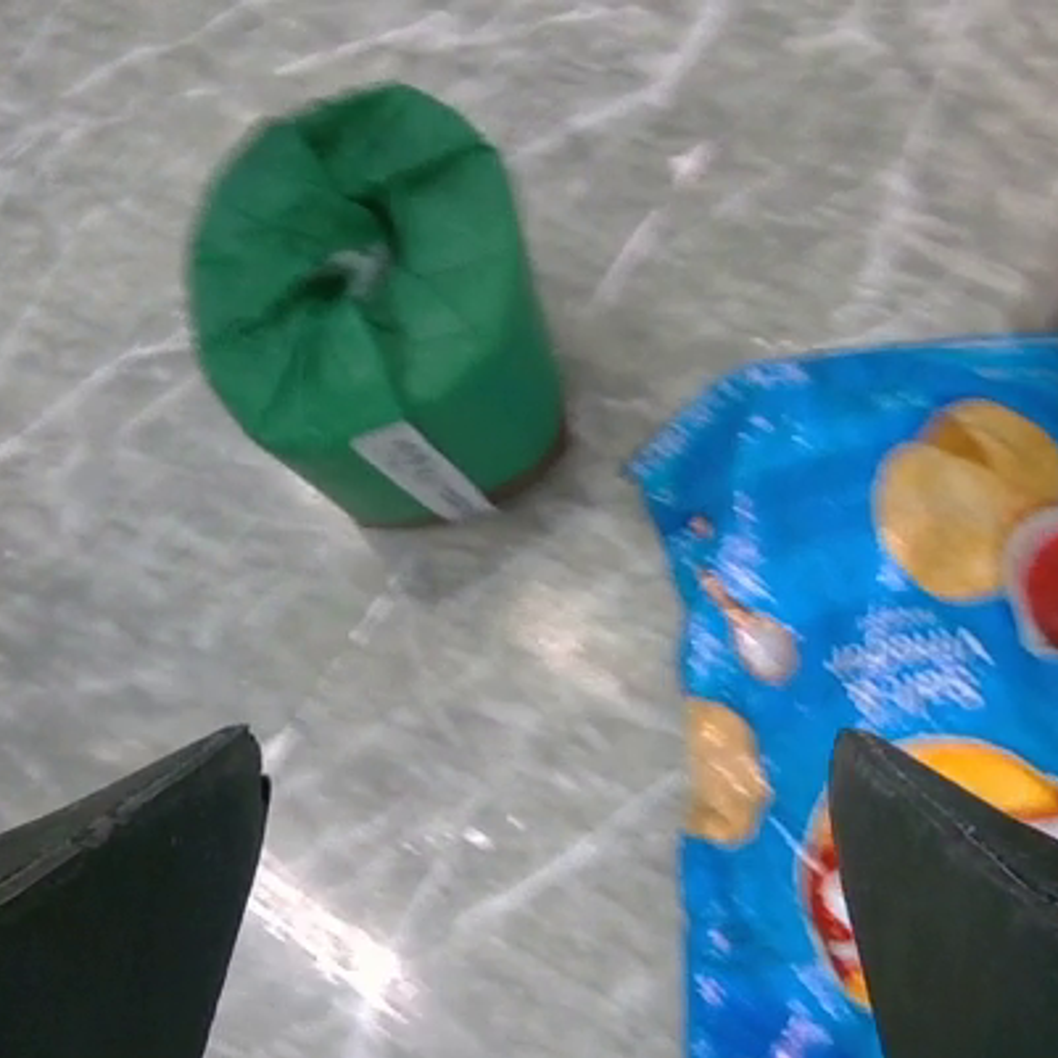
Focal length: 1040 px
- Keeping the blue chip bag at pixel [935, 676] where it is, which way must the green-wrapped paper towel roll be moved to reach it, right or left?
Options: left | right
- right
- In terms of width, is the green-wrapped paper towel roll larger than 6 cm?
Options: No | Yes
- Yes
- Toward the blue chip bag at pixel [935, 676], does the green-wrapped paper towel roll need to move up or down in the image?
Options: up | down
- down
